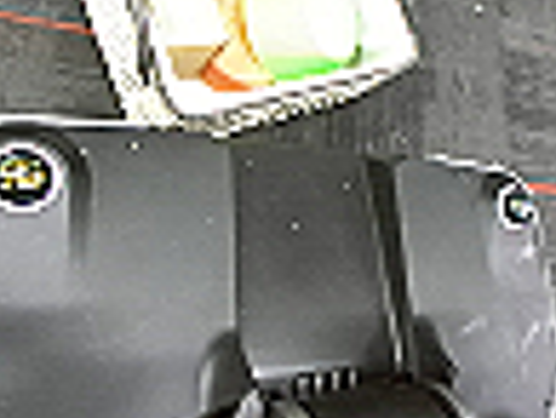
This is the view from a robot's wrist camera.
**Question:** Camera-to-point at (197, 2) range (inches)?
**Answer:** Maybe 24.8 in.

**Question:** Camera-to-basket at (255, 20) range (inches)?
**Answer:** Maybe 28.0 in.

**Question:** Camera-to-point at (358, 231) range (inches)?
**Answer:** Maybe 23.0 in.

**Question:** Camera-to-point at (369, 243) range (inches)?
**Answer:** Maybe 23.0 in.

